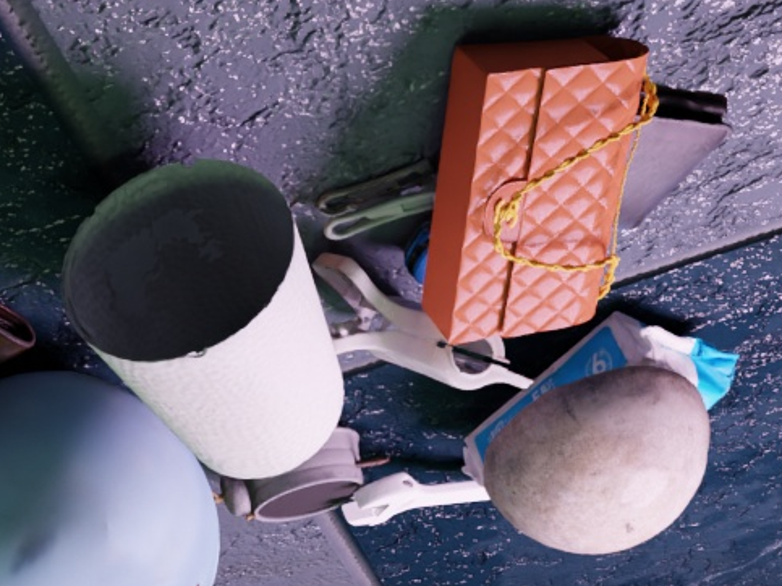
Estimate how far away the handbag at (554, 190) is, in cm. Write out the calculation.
Endpoints: (560, 40), (521, 337)
Physical size ≈ 17.4 cm
Size in the image = sqrt((560 - 521)^2 + (337 - 40)^2) = 300 px
Focal length ≈ 1490 px
Distance = focal length * physical size / size in the image = 1490 * 17.4 / 300 = 86.4 cm
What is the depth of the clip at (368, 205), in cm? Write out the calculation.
Endpoints: (318, 209), (434, 170)
Physical size ≈ 7.5 cm
Size in the image = sqrt((434 - 318)^2 + (209 - 170)^2) = 122 px
Distance = focal length * physical size / size in the image = 1490 * 7.5 / 122 = 91.6 cm
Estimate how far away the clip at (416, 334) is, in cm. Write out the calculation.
Endpoints: (313, 264), (530, 383)
Physical size ≈ 16.3 cm
Size in the image = sqrt((530 - 313)^2 + (383 - 264)^2) = 247 px
Distance = focal length * physical size / size in the image = 1490 * 16.3 / 247 = 98.3 cm
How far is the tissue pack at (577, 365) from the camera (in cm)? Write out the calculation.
Endpoints: (468, 436), (737, 359)
Physical size ≈ 22.1 cm
Size in the image = sqrt((737 - 468)^2 + (436 - 359)^2) = 280 px
Distance = focal length * physical size / size in the image = 1490 * 22.1 / 280 = 117.6 cm
